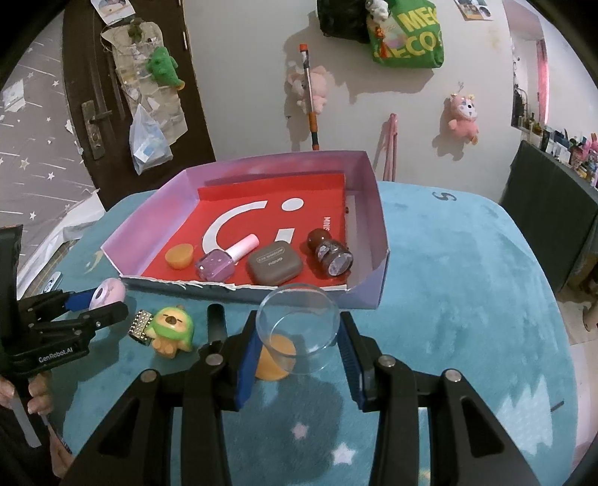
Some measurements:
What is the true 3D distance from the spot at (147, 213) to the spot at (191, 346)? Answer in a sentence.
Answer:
The segment joining the spot at (147, 213) and the spot at (191, 346) has a length of 21.9 cm.
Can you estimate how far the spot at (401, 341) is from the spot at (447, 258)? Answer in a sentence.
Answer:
The distance separating the spot at (447, 258) and the spot at (401, 341) is roughly 12.0 cm.
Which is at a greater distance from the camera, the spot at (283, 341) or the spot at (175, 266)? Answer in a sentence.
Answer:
Of the spot at (283, 341) and the spot at (175, 266), the one farther from the camera is the spot at (175, 266).
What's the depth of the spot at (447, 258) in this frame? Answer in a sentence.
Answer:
The depth of the spot at (447, 258) is 21.8 cm.
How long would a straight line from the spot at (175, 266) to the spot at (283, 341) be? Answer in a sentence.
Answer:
In the real scene, the spot at (175, 266) and the spot at (283, 341) are separated by 21.0 cm, point to point.
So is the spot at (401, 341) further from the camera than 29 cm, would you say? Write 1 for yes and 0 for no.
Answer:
0
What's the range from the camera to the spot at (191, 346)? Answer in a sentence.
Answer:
The spot at (191, 346) lies at roughly 18.1 cm from the camera.
